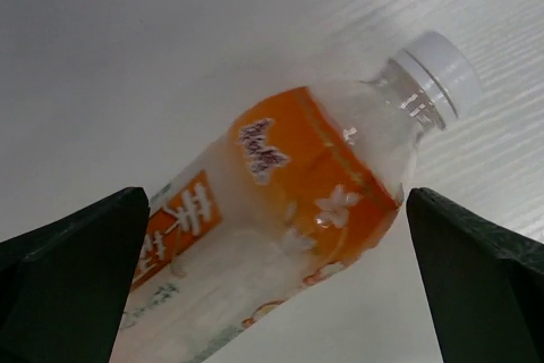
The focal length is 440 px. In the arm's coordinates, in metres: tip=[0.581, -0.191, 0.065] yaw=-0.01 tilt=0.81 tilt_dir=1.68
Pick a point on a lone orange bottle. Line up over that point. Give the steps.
Lone orange bottle: at (289, 221)
Where the gripper would land: (274, 196)
Error right in the picture ≈ 0.008 m
Error up in the picture ≈ -0.002 m
Picture right, in the arm's axes = (cos(yaw), sin(yaw)) = (cos(-0.01), sin(-0.01)) = (1.000, -0.010)
Picture up, in the arm's axes = (-sin(yaw), cos(yaw)) = (0.010, 1.000)
Move = error right × picture right + error up × picture up = 0.008 × (1.000, -0.010) + (-0.002) × (0.010, 1.000) = (0.008, -0.002) m
Target = tip + move = (0.581, -0.191) + (0.008, -0.002) = (0.589, -0.193) m
Distance to move = √(0.008² + (-0.002)²) = 0.008 m
Lined up before the move (within 0.02 m)? 0.008 < 0.02, so yes
